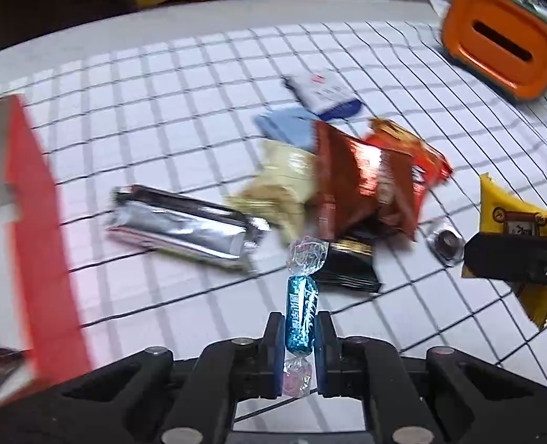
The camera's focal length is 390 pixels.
Looking at the spot at (178, 45) and the spot at (399, 310), the one further back is the spot at (178, 45).
The range from the camera to the spot at (454, 390) is 7.1 cm.
The spot at (400, 364) and the spot at (454, 390) sit about 1.7 cm from each other.
Of the pair the spot at (100, 26) and the spot at (349, 126), the one farther out is the spot at (100, 26).
Of the two, the spot at (424, 102) and the spot at (400, 364), the farther is the spot at (424, 102).
The distance of the spot at (399, 310) from the spot at (100, 26) is about 54.5 cm.
The distance of the spot at (349, 126) from the spot at (424, 102) is about 12.7 cm.
